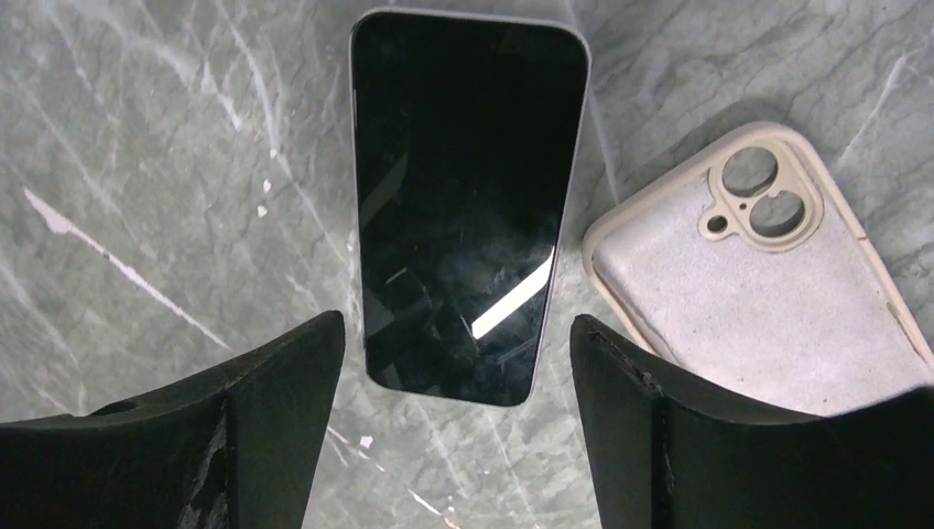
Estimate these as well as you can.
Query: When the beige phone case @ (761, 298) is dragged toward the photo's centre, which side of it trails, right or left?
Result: right
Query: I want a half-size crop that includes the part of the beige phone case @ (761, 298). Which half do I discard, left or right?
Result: left
